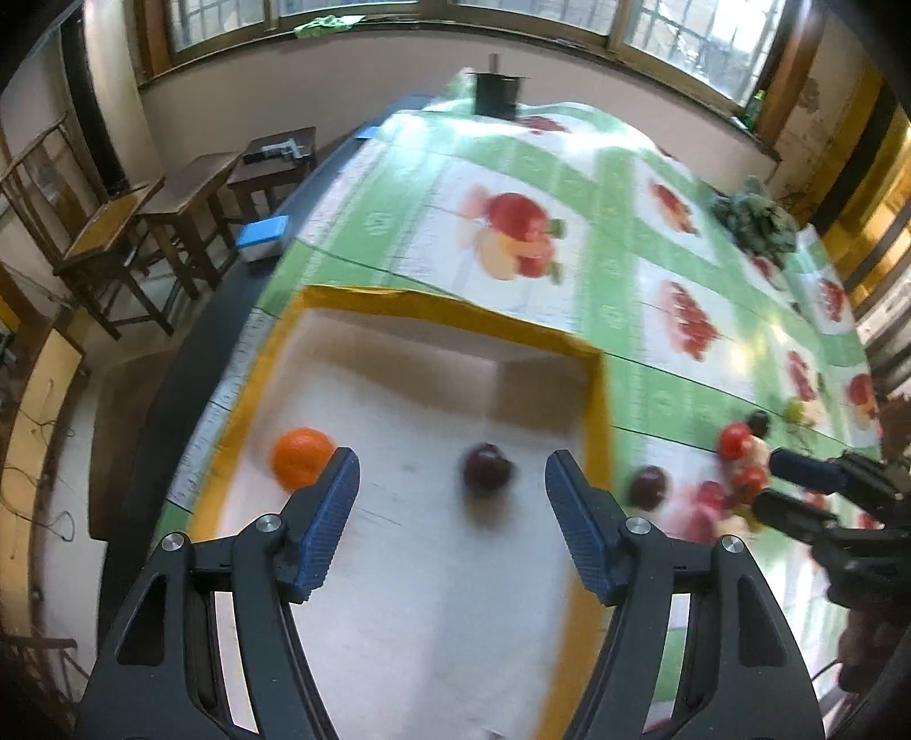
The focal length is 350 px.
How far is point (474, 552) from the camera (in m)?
0.172
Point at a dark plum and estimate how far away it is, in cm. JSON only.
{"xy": [486, 468], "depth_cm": 17.3}
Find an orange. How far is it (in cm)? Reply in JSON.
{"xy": [301, 457], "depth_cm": 15.3}
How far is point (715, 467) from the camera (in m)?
0.210
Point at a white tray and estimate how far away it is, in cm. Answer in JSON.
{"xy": [410, 318], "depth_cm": 20.4}
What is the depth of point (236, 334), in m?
0.221
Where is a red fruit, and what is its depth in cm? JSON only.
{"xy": [734, 442], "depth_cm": 19.8}
